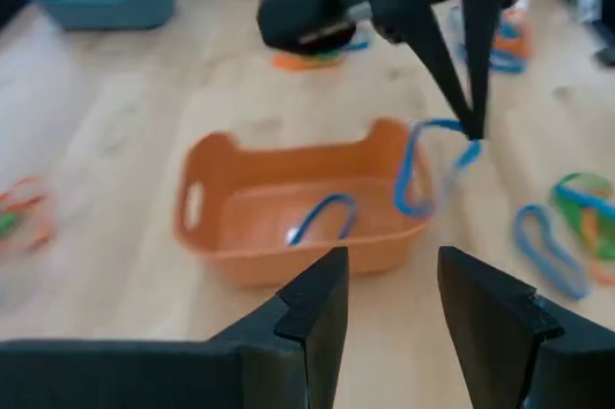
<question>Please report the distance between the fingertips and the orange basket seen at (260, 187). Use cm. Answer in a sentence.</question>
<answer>The orange basket lies roughly 20.6 cm from the fingertips.</answer>
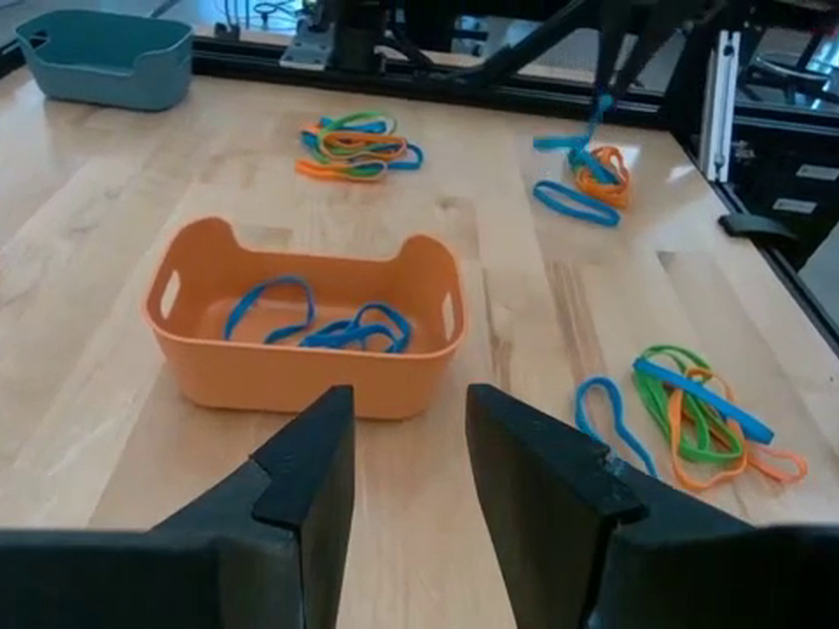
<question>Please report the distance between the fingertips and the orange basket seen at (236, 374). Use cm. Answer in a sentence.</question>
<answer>The orange basket lies roughly 16.8 cm from the fingertips.</answer>
